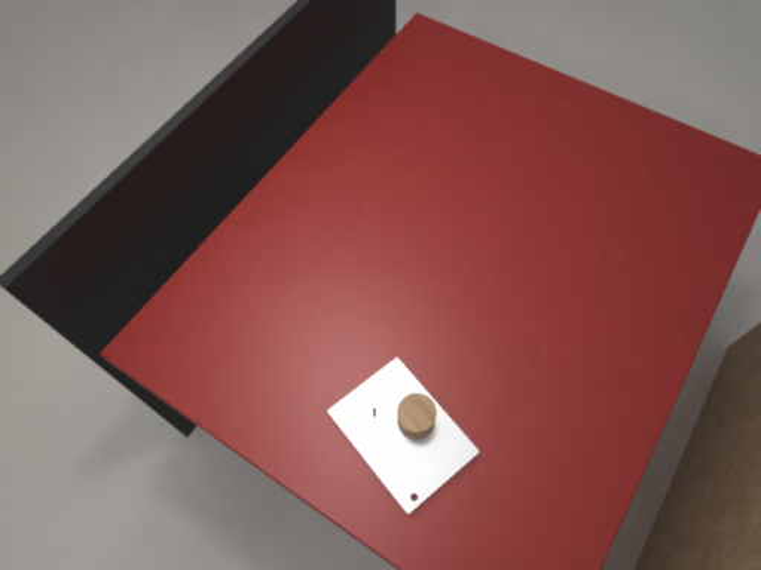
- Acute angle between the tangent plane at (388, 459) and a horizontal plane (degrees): 0 degrees
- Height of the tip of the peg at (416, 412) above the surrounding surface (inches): 1.7 inches
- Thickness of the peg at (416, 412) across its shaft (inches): 2.1 inches
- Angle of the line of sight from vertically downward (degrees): 28 degrees
